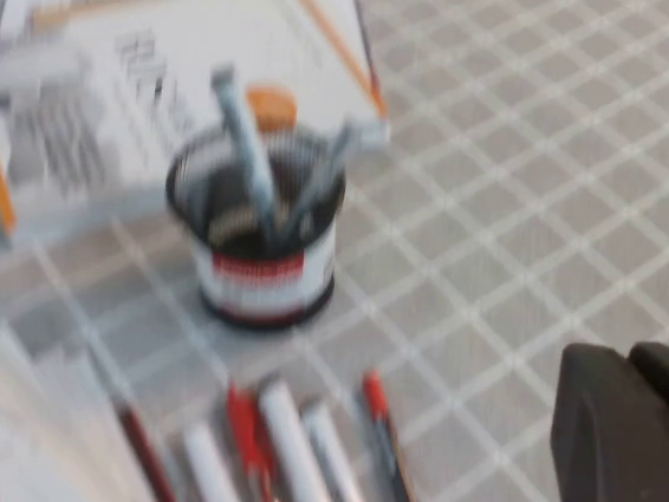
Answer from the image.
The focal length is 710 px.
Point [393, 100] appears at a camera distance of 53.0 cm.
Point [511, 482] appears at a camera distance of 36.9 cm.
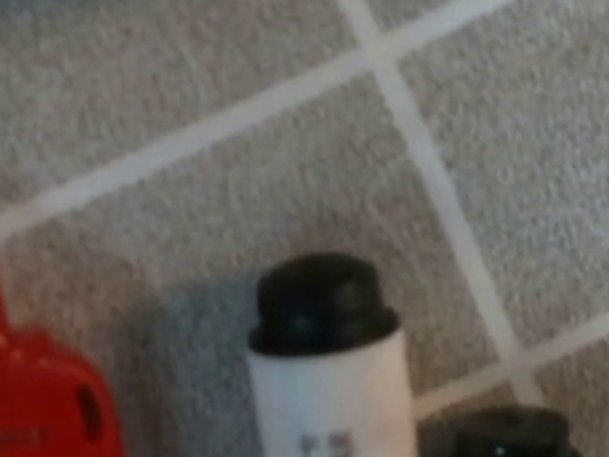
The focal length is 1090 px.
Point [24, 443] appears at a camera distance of 11.2 cm.
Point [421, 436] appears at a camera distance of 12.2 cm.
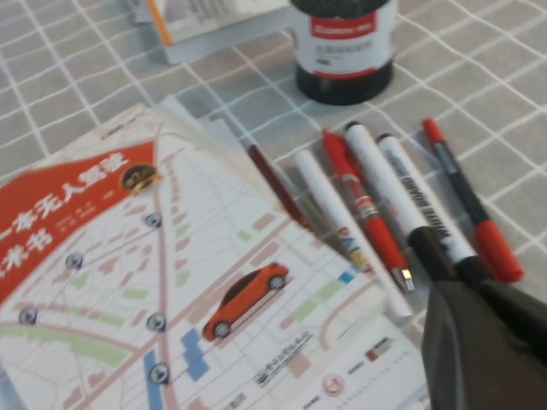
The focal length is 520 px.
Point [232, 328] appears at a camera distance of 26.8 cm.
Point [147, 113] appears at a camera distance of 38.4 cm.
